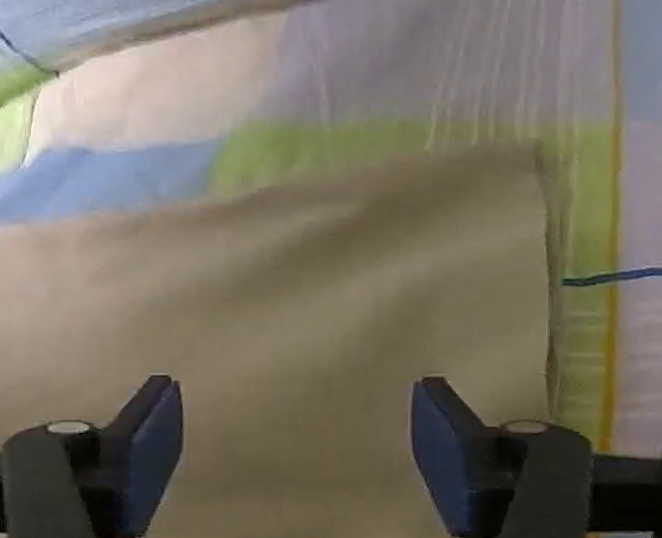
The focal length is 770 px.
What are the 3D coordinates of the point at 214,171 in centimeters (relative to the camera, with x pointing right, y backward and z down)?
(-4.8, -31.0, -4.0)

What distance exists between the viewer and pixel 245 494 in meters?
0.194

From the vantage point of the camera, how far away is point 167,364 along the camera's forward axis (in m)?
0.236

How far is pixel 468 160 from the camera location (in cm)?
24.6

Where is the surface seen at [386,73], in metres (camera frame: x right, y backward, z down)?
(0.023, -0.307, -0.080)

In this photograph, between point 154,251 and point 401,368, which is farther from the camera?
point 154,251

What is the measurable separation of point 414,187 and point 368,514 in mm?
111

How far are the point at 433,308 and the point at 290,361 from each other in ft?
0.142

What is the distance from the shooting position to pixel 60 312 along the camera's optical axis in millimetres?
274

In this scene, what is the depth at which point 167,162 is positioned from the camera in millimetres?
330

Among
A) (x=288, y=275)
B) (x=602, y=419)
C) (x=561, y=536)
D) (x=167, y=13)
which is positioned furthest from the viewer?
(x=167, y=13)

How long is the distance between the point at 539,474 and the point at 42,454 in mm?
60

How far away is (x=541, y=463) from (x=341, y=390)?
118mm

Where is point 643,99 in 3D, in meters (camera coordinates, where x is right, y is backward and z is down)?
(0.106, -0.239, -0.056)

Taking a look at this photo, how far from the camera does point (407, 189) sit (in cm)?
24.6

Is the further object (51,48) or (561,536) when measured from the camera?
(51,48)

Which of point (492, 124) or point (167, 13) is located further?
point (167, 13)

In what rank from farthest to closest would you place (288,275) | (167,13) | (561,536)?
(167,13)
(288,275)
(561,536)

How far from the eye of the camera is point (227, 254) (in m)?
0.259

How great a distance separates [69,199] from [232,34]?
117 mm

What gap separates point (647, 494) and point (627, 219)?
0.138 meters

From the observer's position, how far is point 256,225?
26.3 centimetres

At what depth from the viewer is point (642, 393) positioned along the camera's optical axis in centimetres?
17.3
